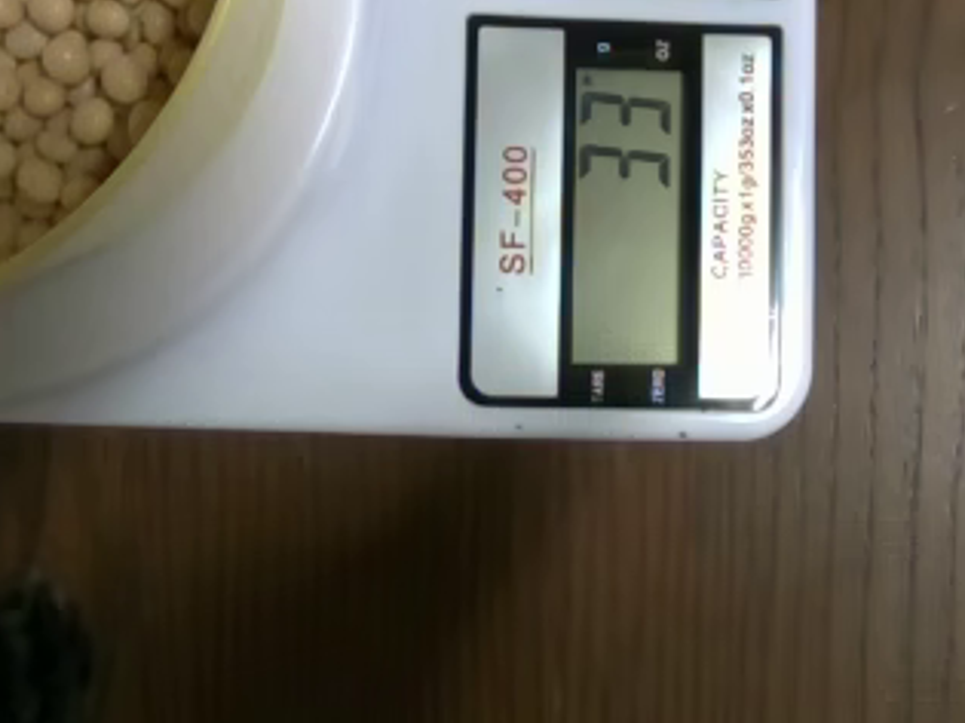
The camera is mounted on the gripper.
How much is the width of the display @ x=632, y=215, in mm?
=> Approximately 20 mm.
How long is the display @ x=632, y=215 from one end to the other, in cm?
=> Around 5.2 cm, longest side.
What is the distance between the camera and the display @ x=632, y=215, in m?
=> Around 0.175 m.
